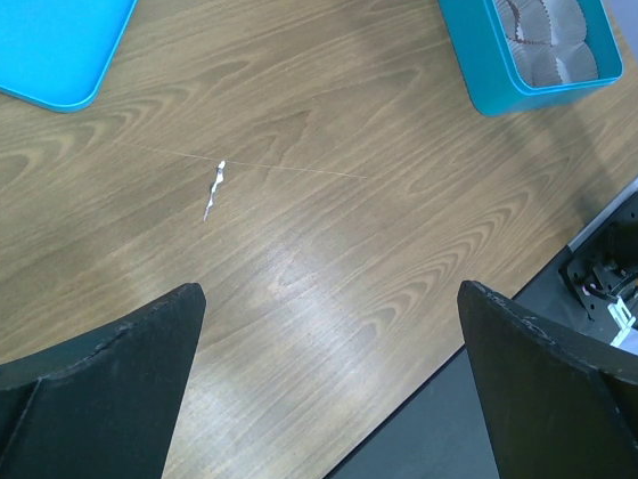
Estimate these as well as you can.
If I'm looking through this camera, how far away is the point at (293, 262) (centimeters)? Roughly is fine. 36 centimeters
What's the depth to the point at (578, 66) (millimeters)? 521 millimeters
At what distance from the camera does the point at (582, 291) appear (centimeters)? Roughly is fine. 47 centimeters
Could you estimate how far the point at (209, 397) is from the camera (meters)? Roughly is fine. 0.31 meters
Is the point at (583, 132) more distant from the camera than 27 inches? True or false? false
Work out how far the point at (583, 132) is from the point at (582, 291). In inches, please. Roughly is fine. 8 inches
